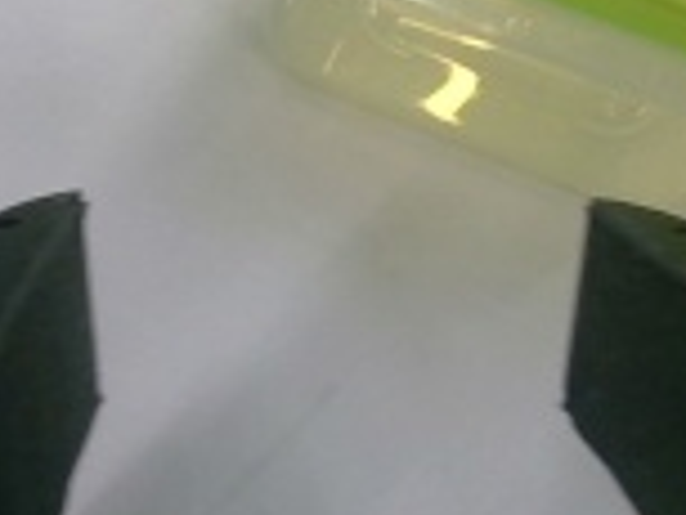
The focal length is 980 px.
- Distance (point column 517, row 347, point column 603, row 302) (cm): 5
- Distance (point column 513, row 364, point column 212, row 109) (cm): 7
- point column 351, row 167 observed depth (cm): 16
- point column 257, row 311 z-depth (cm): 15
- range point column 82, row 176 to point column 257, row 311 (cm): 4
- depth to point column 513, row 364 (cm): 15
- point column 603, row 302-point column 212, row 109 closer to camera: point column 603, row 302
